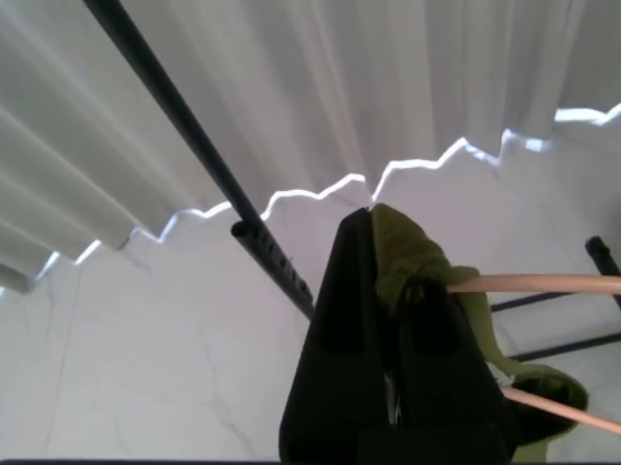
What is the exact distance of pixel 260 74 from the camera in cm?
107.7

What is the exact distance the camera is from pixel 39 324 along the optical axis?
154.8 centimetres

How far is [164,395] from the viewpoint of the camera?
1.273 m

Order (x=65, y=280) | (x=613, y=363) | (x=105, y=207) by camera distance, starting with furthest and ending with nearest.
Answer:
1. (x=65, y=280)
2. (x=105, y=207)
3. (x=613, y=363)

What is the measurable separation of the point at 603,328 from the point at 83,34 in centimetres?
142.6

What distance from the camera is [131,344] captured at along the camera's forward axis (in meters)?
1.395

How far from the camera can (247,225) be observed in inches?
21.74

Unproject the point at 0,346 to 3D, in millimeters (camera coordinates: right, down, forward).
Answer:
(-1106, 411, 1550)

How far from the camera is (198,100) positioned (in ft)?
3.675

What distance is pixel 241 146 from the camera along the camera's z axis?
128.6 centimetres

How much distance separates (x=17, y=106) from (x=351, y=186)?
3.158ft

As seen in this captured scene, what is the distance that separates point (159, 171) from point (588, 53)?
4.281 ft

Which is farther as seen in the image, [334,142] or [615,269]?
[334,142]

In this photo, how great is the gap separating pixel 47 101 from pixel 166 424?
93.4 centimetres

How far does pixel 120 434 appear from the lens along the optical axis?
4.112ft

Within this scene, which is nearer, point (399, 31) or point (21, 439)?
point (399, 31)

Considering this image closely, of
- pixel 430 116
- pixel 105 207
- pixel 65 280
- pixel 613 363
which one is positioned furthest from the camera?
pixel 65 280

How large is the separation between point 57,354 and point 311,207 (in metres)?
1.002

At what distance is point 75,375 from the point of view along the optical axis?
140.0 cm

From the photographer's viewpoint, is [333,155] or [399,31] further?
[333,155]

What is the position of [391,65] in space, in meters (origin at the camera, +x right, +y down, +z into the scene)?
(0.219, -0.447, 1.091)

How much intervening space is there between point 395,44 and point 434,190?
1.651 feet

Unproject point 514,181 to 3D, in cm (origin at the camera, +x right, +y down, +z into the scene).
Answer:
(66.0, -16.5, 129.0)
